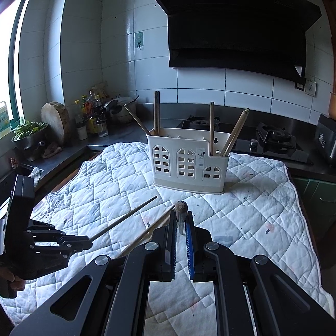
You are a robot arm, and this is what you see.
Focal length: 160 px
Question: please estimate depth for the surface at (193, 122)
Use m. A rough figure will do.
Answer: Approximately 0.86 metres

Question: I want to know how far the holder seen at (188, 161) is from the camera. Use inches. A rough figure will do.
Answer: Approximately 14 inches

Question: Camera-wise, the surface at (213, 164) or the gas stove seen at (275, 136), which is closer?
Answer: The surface at (213, 164)

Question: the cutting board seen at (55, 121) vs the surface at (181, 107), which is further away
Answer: The surface at (181, 107)

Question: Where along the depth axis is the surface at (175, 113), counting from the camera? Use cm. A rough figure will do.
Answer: Approximately 109 centimetres

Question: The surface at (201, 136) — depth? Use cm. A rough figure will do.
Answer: Approximately 38 centimetres

